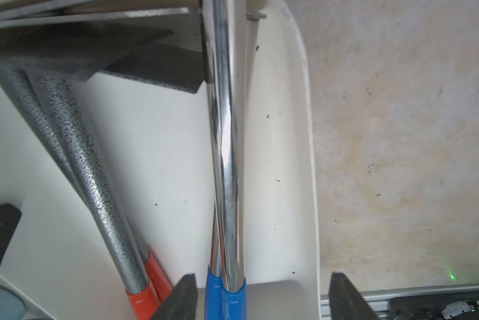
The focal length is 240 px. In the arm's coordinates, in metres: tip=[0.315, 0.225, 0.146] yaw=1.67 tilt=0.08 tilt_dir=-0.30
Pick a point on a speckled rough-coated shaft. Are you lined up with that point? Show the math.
Speckled rough-coated shaft: at (56, 94)
Going straight down, the gripper lands at: (272, 117)
Gap right in the picture ≈ -0.136 m
Gap up in the picture ≈ 0.036 m
Picture right, in the arm's axes = (cos(yaw), sin(yaw)) = (cos(1.67), sin(1.67)) = (-0.099, 0.995)
Picture up, in the arm's axes = (-sin(yaw), cos(yaw)) = (-0.995, -0.099)
Move = gap right × picture right + gap up × picture up = -0.136 × (-0.099, 0.995) + 0.036 × (-0.995, -0.099) = (-0.022, -0.139) m
Goal = tip + move = (0.315, 0.225) + (-0.022, -0.139) = (0.293, 0.086) m
Distance to move = √((-0.022)² + (-0.139)²) = 0.141 m
Lined up (within 0.02 m)? 0.141 ≥ 0.02, so no
